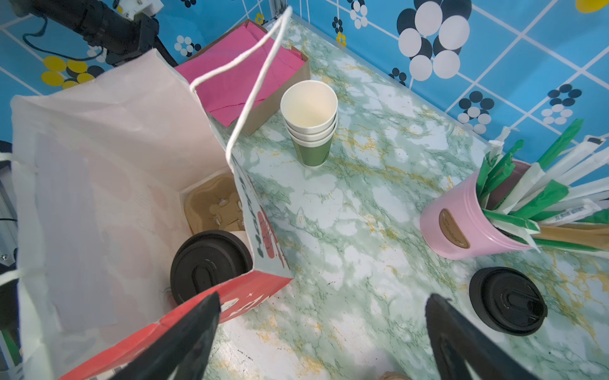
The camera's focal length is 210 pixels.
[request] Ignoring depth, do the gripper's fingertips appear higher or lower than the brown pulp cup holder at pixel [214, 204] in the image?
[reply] Lower.
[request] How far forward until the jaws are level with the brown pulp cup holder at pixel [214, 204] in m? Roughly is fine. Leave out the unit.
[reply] 0.28
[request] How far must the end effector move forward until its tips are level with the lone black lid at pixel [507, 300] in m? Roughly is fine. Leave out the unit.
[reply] 0.15
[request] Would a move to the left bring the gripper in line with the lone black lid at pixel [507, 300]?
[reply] No.
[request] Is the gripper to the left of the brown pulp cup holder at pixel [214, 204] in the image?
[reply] No.
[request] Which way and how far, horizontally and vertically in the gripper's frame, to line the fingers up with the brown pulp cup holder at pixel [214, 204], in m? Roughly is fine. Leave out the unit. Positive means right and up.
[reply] -0.19, -0.12
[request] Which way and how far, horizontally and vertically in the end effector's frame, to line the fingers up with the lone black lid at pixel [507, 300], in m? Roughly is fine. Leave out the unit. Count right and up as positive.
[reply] 0.28, -0.20
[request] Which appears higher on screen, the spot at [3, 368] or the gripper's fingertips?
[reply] The gripper's fingertips.
